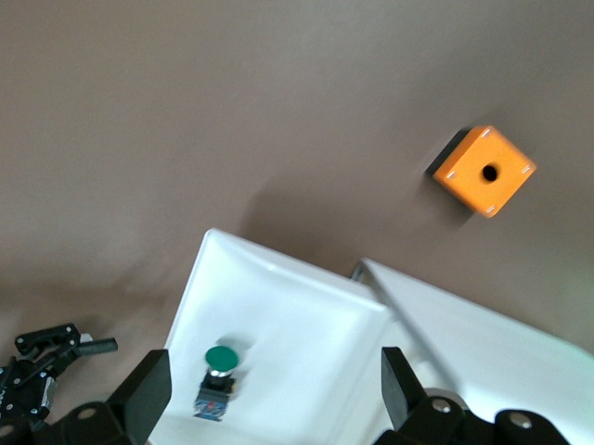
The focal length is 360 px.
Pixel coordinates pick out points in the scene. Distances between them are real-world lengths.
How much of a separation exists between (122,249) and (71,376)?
0.21 metres

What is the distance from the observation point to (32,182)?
1.458 feet

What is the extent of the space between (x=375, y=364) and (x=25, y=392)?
0.40 m

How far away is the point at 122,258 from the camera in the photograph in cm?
47.2

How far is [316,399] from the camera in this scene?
450 mm

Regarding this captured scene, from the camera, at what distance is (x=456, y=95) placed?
442mm

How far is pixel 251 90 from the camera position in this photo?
0.43 metres

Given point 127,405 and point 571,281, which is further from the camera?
point 571,281

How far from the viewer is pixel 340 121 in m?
0.44

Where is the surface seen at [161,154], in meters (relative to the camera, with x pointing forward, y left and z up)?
(0.444, 0.171, 0.087)

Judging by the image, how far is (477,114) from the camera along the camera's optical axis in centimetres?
44.8

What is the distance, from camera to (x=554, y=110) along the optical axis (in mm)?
451

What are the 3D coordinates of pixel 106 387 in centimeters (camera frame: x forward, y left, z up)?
(51.8, 28.1, -23.8)

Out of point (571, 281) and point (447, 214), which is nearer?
point (447, 214)

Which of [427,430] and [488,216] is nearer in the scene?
[427,430]

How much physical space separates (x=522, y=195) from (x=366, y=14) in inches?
12.08

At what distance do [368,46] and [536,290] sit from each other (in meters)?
0.41

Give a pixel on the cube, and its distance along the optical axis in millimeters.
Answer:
[484, 170], 411 millimeters

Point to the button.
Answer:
(218, 371)

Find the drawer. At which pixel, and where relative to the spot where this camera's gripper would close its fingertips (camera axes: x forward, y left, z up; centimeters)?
[278,306], offset (25.9, 1.3, -3.7)
